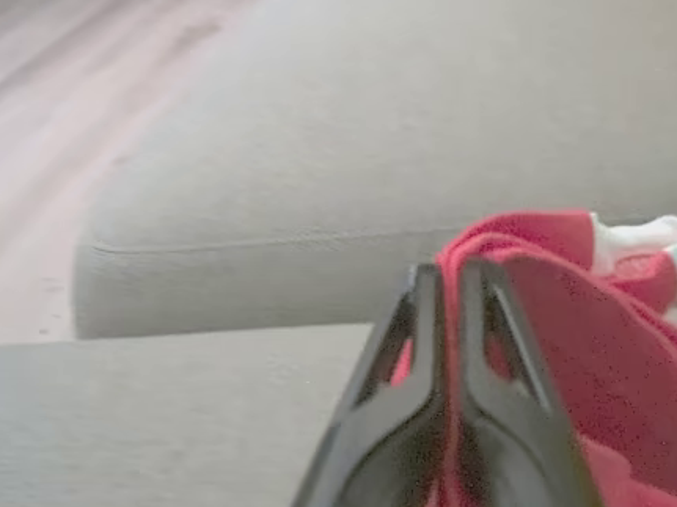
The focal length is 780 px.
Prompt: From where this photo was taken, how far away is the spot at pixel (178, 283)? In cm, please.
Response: 56.5 cm.

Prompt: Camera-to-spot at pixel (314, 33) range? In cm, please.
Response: 75.6 cm.

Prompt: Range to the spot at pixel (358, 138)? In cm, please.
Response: 57.8 cm.

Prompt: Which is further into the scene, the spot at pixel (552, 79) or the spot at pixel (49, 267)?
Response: The spot at pixel (49, 267).

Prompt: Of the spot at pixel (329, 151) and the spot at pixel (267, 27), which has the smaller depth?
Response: The spot at pixel (329, 151).

